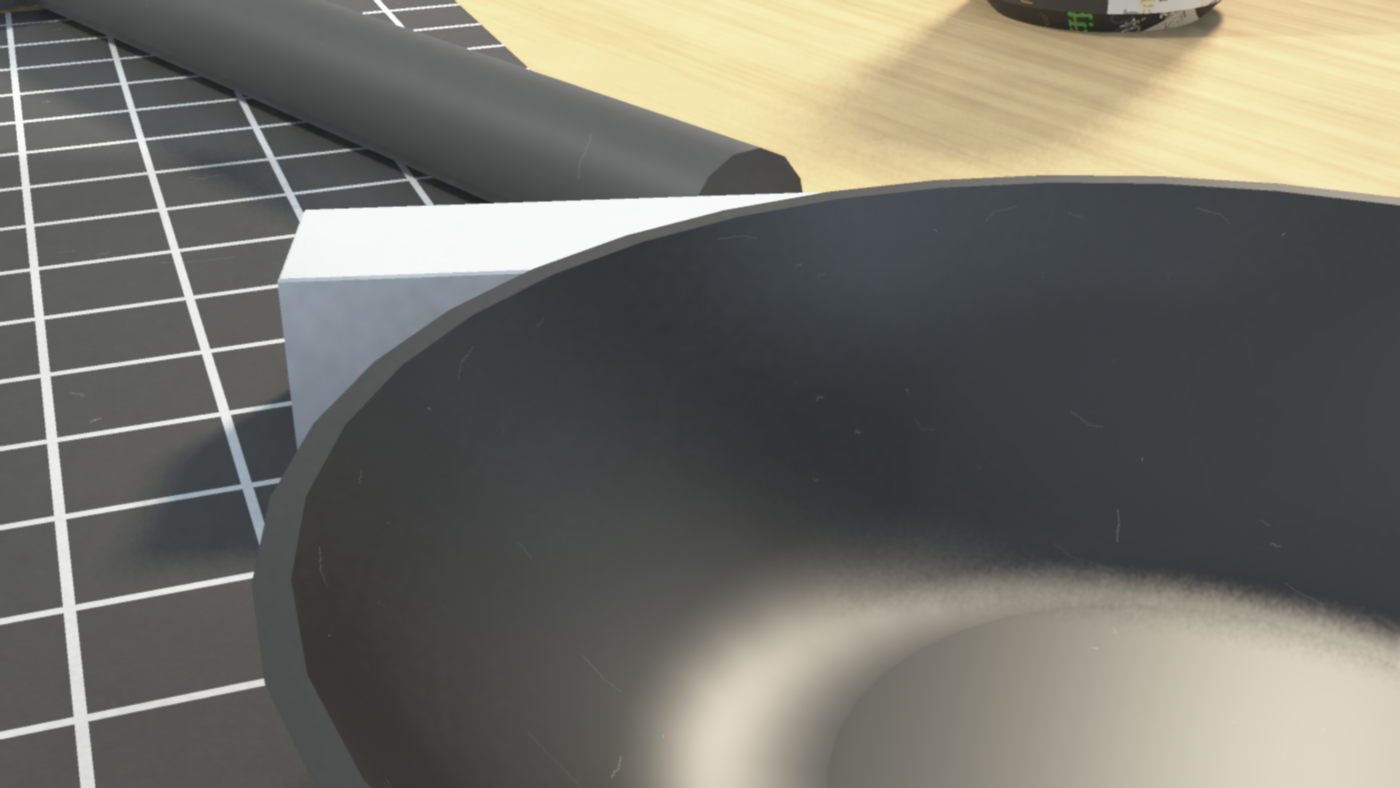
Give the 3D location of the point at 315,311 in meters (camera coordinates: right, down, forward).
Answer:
(-0.050, -0.011, 0.235)

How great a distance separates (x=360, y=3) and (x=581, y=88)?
0.627ft

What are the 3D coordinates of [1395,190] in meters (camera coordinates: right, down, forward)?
(0.130, -0.038, 0.340)

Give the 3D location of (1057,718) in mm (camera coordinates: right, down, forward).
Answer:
(35, 32, 180)

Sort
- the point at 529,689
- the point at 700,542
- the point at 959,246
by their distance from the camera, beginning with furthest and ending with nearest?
1. the point at 959,246
2. the point at 700,542
3. the point at 529,689

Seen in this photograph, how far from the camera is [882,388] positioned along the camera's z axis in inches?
8.56

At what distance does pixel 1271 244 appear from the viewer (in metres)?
0.222

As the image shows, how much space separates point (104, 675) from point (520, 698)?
5.7 centimetres

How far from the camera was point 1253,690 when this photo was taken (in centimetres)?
18.4

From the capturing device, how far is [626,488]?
0.642 feet

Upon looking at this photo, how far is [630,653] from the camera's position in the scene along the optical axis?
0.181 meters

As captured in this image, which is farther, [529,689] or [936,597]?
[936,597]

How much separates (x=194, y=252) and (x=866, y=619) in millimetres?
164

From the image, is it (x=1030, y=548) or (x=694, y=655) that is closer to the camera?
(x=694, y=655)

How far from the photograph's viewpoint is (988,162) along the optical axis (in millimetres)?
358

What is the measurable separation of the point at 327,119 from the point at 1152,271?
0.188m

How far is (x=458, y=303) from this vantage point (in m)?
0.236

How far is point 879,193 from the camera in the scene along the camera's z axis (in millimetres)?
223

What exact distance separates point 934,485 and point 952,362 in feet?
0.055

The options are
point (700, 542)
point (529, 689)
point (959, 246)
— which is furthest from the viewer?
point (959, 246)

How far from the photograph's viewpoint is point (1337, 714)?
180 mm

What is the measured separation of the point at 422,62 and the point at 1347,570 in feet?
0.644
